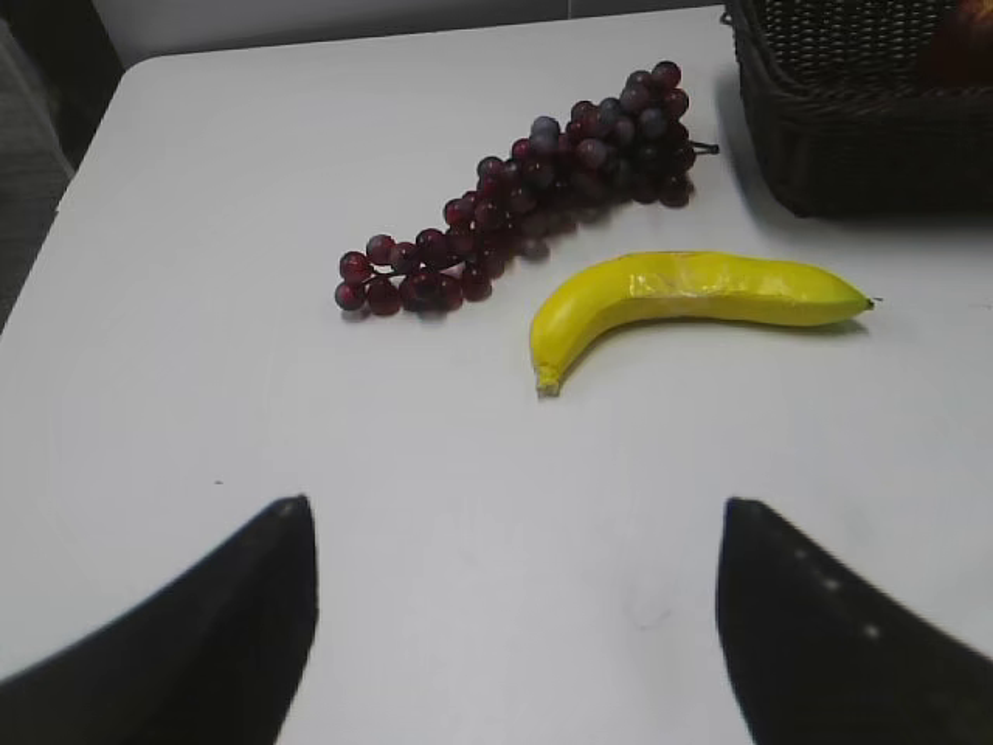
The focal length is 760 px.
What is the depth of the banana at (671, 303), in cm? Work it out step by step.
Real size: about 15.7 cm
Edge pixels: (531, 340), (815, 266)
Apparent size = sqrt((815 - 531)^2 + (340 - 266)^2) = 293 px
Depth = focal length * real size / apparent size = 760 * 15.7 / 293 = 40.7 cm
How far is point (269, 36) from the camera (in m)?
0.666
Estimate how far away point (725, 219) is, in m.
0.482
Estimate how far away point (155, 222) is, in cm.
52.1
